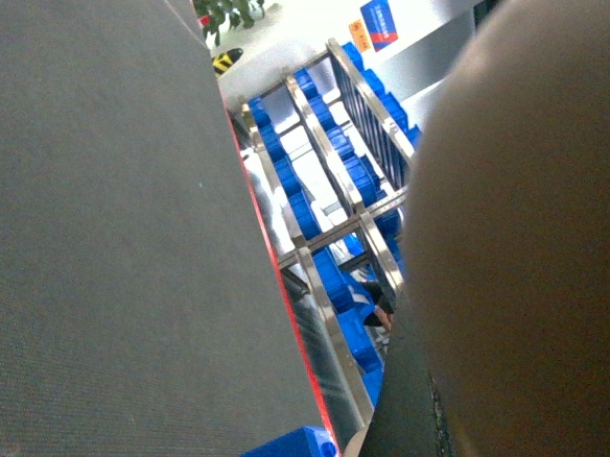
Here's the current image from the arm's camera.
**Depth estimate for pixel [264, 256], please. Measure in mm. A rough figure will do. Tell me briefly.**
Around 721 mm.

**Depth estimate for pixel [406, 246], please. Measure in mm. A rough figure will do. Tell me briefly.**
Around 60 mm.

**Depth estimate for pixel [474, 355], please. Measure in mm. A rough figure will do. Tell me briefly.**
Around 52 mm.

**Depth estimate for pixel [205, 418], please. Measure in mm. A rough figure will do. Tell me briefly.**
Around 364 mm.

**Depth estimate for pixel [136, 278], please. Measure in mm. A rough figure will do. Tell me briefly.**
Around 378 mm.

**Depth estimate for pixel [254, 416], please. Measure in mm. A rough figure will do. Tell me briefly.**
Around 430 mm.

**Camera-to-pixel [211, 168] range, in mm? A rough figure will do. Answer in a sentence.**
Pixel [211, 168] sits about 716 mm away.

